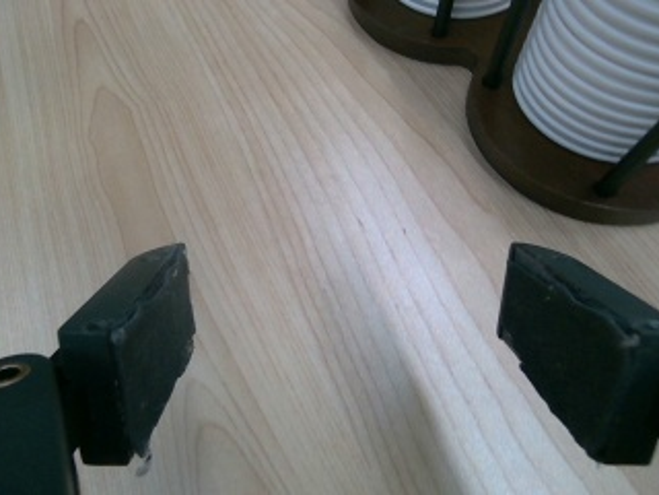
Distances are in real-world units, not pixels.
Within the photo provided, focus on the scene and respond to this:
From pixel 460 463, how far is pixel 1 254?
0.19m

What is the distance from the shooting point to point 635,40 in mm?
134

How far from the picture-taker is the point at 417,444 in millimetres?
143

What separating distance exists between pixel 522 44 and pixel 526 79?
0.03m

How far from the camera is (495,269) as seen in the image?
0.17m

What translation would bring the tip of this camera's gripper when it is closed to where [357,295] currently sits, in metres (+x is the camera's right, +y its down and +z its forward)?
(0.006, 0.011, 0.054)

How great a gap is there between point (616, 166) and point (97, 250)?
0.646 ft

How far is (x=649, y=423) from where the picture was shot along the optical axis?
2.80 inches

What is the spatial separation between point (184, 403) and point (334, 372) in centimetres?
5.3

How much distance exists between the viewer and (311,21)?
23.6cm

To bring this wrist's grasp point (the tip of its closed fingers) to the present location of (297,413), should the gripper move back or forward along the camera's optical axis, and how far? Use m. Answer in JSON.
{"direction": "forward", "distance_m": 0.036}

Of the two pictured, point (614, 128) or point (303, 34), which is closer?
point (614, 128)

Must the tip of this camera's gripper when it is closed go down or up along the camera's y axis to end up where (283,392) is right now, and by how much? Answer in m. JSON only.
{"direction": "down", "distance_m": 0.043}

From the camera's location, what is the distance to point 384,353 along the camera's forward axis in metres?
0.16

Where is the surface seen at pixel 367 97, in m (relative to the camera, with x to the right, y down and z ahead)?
(0.018, -0.070, 0.210)

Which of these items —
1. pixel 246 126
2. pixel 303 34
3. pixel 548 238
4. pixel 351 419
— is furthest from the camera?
pixel 303 34

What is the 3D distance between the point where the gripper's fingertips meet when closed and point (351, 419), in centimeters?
6.1

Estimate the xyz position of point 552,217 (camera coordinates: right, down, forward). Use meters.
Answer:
(0.087, -0.012, 0.178)

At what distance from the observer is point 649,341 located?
0.217 feet

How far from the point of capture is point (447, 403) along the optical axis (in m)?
0.15

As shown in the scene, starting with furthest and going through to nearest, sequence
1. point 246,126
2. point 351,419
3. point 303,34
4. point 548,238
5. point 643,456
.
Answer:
point 303,34 > point 246,126 > point 548,238 > point 351,419 > point 643,456

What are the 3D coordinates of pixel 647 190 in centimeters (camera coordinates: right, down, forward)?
(11.7, -2.1, 16.9)

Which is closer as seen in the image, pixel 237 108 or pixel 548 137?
pixel 548 137

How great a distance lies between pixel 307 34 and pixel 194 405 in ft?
0.61

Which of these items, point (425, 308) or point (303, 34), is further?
point (303, 34)

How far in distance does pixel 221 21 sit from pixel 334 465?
22.2 centimetres

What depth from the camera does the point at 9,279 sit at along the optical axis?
0.17m
